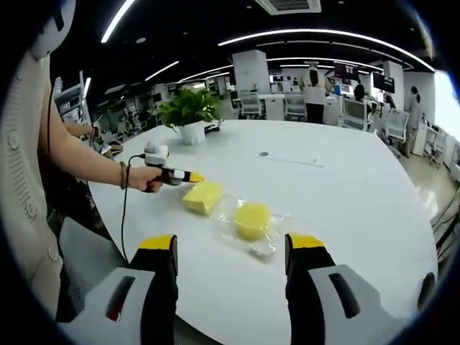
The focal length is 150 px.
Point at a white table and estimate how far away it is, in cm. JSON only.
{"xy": [338, 186], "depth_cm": 37.3}
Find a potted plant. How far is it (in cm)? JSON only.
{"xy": [188, 115], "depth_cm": 75.1}
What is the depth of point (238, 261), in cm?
25.2
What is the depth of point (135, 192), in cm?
51.0
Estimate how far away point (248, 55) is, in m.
4.59
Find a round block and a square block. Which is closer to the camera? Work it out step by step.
Round block: pixel (252, 218), depth ≈ 29.6 cm
Square block: pixel (202, 196), depth ≈ 38.0 cm
Comparison: 29.6 < 38.0
Closer: round block
